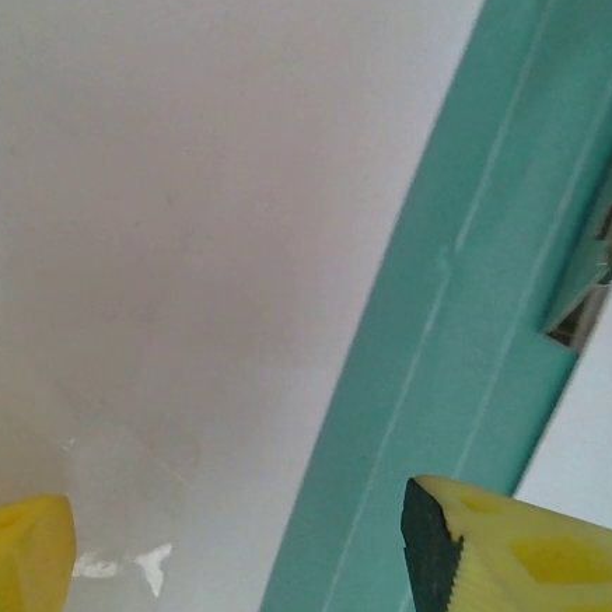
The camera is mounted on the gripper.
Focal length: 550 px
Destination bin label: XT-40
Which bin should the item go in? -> Bin XT-40
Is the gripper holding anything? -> No, there is nothing between its fingers.
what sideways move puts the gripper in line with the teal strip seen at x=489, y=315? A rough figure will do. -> That's 0.06 m right.
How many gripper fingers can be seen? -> Two gripper fingers can be seen.
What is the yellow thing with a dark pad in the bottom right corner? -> It is one of the gripper's fingers.
